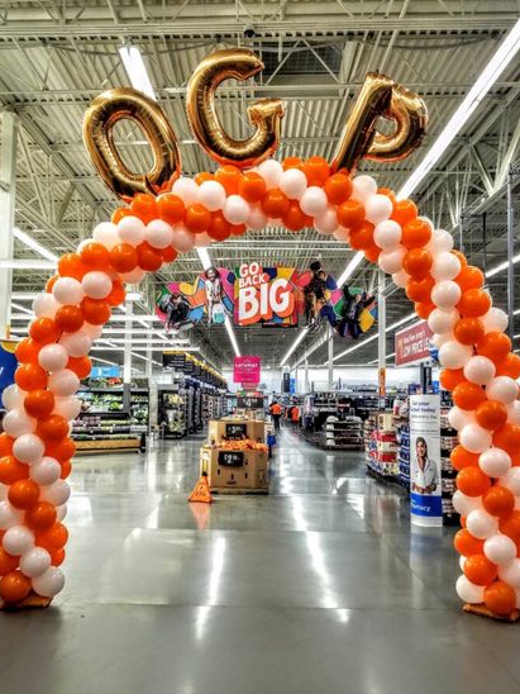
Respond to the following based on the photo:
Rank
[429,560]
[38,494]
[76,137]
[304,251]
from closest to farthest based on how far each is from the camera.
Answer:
[38,494] < [429,560] < [76,137] < [304,251]

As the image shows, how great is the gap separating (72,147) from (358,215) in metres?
8.58

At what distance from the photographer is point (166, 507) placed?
7748 mm

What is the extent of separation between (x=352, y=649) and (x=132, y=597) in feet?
5.93

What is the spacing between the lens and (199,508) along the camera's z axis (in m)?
7.68

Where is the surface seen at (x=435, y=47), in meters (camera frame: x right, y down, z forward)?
(2.52, -4.29, 7.48)

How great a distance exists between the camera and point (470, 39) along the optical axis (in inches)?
292

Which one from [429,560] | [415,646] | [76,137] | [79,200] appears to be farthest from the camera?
[79,200]

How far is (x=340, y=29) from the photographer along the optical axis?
6.80 metres

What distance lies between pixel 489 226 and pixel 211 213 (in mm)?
12241

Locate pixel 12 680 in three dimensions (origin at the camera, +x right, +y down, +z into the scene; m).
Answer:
(-1.36, 1.83, 2.85)

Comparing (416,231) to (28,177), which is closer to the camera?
(416,231)

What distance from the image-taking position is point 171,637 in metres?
3.39

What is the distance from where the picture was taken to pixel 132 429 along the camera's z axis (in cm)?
1646

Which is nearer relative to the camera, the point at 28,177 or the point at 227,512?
the point at 227,512

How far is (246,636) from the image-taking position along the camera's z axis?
3.42 metres

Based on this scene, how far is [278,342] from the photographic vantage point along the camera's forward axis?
3803 cm

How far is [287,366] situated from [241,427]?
40386 millimetres

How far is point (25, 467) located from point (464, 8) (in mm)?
7489

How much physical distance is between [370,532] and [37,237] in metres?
13.2

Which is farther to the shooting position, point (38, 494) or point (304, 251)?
point (304, 251)

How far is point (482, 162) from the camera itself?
35.9ft

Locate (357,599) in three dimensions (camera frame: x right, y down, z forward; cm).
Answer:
(77, 200, 411)
